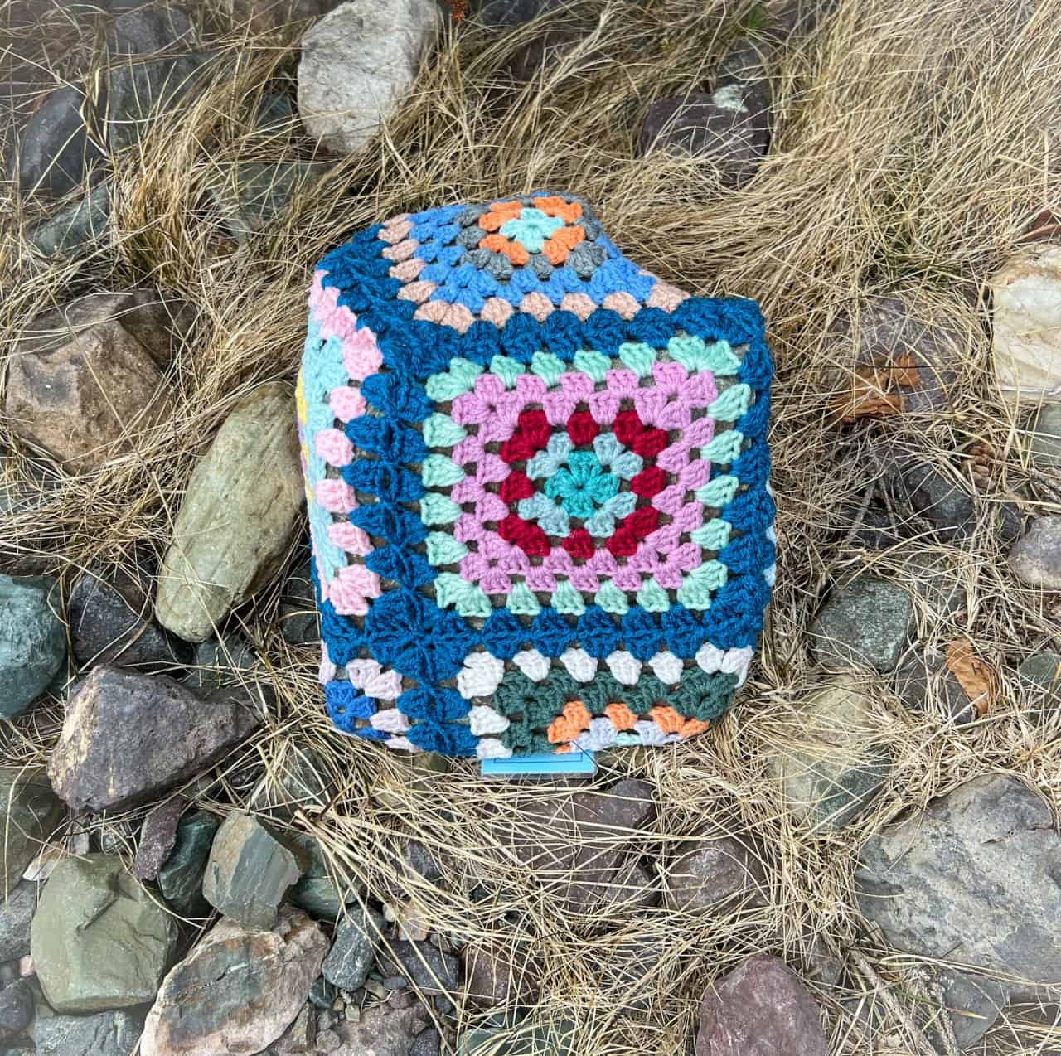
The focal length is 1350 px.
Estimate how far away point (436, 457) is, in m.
0.52
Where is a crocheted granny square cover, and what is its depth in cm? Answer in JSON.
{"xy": [531, 487], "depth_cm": 52.8}
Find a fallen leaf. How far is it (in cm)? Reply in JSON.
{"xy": [972, 674], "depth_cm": 59.0}
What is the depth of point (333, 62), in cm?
63.5
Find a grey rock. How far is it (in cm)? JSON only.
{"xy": [232, 515], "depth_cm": 57.2}
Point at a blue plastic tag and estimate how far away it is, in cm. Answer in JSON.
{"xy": [542, 765], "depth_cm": 56.3}
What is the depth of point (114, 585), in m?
0.58
